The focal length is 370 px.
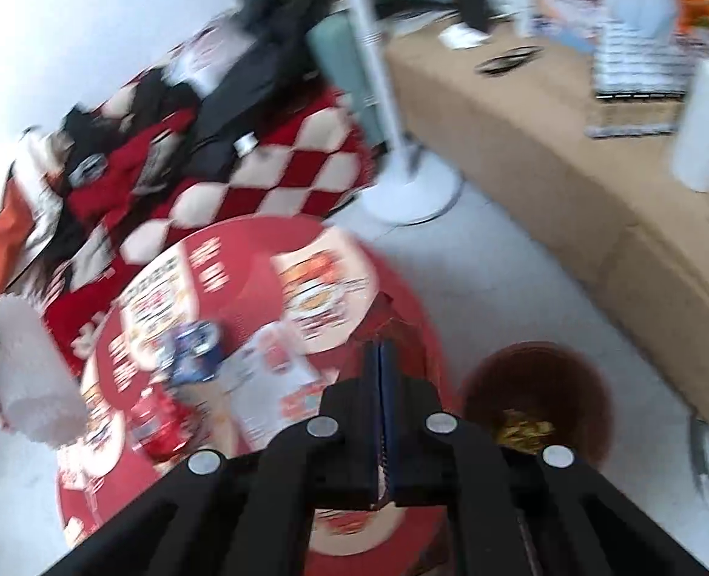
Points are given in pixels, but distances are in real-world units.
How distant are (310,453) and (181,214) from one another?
88.0 cm

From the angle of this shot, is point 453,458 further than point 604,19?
No

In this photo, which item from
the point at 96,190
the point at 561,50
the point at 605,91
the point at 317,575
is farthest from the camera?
the point at 96,190

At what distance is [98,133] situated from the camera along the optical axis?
799mm

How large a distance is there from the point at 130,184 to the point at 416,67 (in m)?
0.720

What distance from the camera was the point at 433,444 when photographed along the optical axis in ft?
0.252

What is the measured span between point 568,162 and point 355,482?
1.763 feet

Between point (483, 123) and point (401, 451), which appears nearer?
point (401, 451)

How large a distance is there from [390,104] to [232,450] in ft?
2.590

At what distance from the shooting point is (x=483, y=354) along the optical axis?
807 mm

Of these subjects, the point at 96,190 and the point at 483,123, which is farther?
the point at 96,190

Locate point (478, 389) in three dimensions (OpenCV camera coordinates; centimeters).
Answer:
(20.4, 17.1, 58.3)

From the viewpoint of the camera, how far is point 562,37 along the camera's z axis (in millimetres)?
561

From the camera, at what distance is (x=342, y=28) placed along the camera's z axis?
691mm

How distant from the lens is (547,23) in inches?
22.04

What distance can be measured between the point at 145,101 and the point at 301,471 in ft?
3.696

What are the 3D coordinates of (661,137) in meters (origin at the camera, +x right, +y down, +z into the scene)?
(0.495, -0.234, 0.413)

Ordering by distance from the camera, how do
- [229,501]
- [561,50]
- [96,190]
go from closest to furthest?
[229,501], [561,50], [96,190]

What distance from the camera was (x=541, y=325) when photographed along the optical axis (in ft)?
2.598

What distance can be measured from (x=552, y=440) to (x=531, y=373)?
0.513 ft

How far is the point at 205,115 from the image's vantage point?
0.764m

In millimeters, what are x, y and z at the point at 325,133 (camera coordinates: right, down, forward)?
(-74, -379, 864)

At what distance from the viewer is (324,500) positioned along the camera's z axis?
0.233ft
